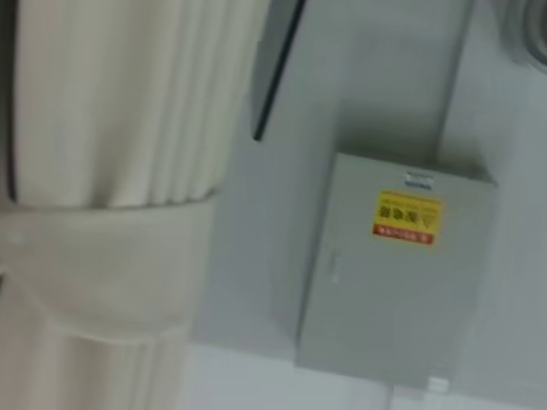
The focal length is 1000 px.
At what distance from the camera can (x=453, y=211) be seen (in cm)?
312.8

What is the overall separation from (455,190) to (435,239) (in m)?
0.17

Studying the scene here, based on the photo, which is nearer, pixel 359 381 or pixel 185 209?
pixel 185 209

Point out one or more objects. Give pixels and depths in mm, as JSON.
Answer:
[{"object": "tied-back cream curtain", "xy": [107, 191], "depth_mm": 757}, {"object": "grey cabinet", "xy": [391, 267], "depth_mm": 3190}]

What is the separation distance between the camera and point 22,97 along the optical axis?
0.73m

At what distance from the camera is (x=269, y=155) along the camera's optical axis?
10.435ft

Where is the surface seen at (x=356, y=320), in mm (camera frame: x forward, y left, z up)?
(3244, -269, -375)

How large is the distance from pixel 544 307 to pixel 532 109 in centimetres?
64.5

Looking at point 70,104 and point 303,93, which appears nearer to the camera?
point 70,104

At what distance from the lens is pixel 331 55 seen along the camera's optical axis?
3088mm

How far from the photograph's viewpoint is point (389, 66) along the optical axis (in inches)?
121.32

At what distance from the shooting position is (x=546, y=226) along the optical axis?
3129 millimetres

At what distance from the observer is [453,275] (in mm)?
3175

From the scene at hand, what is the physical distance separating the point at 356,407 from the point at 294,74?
3.680ft

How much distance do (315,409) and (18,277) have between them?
8.763 ft

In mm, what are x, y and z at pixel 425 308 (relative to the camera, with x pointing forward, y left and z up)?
(3211, -491, -336)

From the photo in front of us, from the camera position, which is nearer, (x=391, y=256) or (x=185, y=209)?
(x=185, y=209)

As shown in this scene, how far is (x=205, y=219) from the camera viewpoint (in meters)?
0.83
